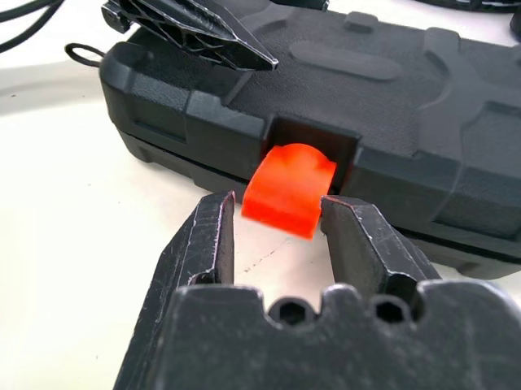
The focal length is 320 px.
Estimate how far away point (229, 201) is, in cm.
10.2
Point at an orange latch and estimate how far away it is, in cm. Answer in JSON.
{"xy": [288, 186], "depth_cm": 11.7}
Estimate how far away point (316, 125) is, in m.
0.126
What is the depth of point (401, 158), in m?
0.117
